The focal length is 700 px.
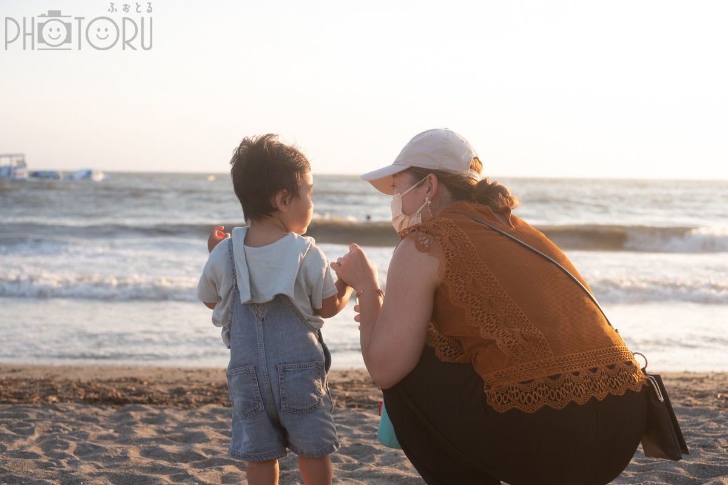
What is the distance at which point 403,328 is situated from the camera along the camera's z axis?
2.25m

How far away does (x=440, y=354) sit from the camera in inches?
91.2

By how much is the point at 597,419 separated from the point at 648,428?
0.31 m

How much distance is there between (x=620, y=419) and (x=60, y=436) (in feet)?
10.3

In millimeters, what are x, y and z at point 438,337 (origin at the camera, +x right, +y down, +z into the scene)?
(248, 317, 2344)

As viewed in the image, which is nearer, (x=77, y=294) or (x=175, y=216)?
(x=77, y=294)

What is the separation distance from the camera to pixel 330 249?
15727 millimetres

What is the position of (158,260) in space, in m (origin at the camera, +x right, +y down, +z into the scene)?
(-3.75, 0.33, 12.84)

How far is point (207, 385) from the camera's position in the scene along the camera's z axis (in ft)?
17.4

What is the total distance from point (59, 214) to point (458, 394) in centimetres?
2245

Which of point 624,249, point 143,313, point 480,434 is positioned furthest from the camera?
point 624,249

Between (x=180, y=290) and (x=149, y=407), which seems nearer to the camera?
(x=149, y=407)

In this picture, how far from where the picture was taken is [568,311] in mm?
2217

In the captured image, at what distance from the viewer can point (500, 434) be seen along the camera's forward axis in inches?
87.9

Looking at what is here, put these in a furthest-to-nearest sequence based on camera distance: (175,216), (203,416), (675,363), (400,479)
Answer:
(175,216)
(675,363)
(203,416)
(400,479)

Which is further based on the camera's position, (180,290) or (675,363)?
(180,290)

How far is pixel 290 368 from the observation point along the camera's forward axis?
2.55 meters

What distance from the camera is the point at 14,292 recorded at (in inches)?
368

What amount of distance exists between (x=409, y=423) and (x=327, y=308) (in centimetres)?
52

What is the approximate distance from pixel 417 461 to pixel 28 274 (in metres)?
9.14

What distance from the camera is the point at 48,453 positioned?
3.72 m

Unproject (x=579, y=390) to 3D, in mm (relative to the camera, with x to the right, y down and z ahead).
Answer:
(670, 461, 2186)

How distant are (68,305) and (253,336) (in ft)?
22.6
